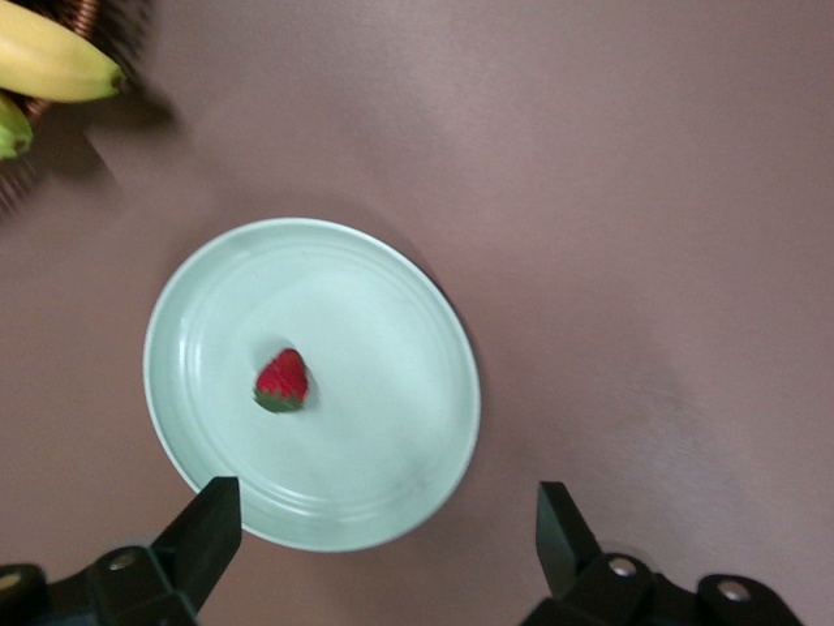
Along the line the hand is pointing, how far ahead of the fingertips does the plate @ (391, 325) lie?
approx. 5.3 in
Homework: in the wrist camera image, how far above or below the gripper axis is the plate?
up: 1.8 in
